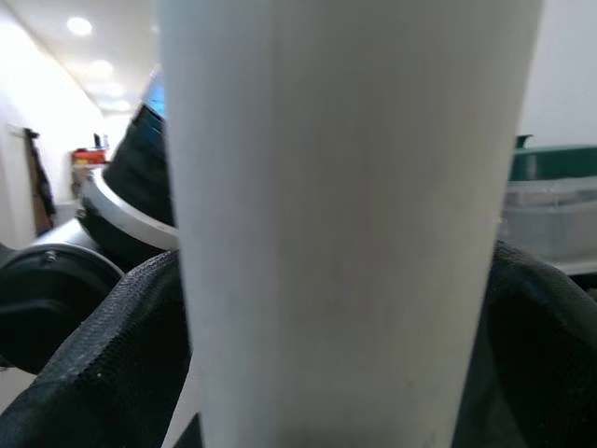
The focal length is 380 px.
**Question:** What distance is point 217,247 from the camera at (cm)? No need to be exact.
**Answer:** 6 cm

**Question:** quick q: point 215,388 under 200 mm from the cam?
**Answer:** Yes

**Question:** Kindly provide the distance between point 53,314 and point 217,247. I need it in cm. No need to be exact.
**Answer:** 15 cm

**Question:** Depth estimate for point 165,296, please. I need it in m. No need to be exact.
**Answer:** 0.07 m

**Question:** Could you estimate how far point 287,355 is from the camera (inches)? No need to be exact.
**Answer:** 2 in

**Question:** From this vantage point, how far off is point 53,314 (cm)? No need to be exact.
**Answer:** 17 cm

